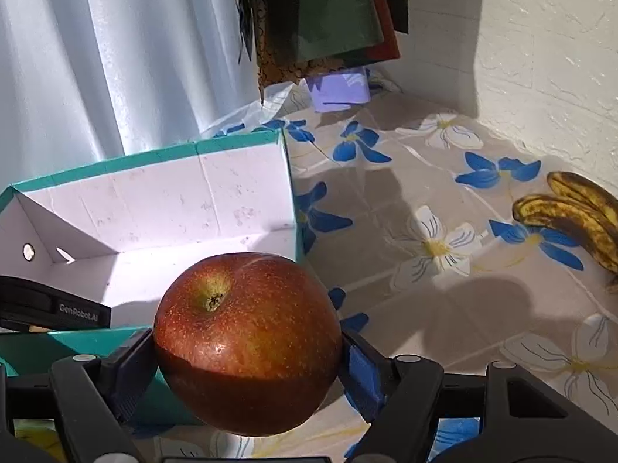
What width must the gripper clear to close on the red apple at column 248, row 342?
5.1 cm
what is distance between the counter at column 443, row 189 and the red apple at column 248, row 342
39.0 cm
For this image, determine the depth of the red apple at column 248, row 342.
10.5 cm
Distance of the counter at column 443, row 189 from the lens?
42.7 cm
